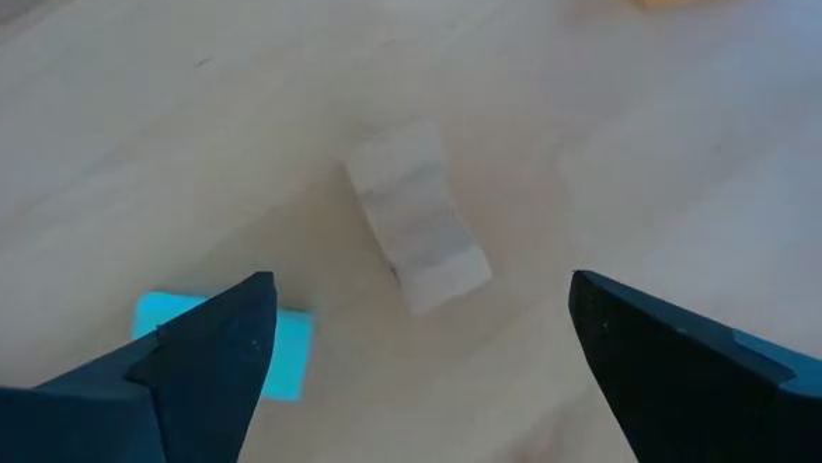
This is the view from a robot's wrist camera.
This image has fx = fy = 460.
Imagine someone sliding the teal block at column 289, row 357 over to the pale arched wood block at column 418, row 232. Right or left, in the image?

right

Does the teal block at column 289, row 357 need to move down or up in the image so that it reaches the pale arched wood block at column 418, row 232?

up

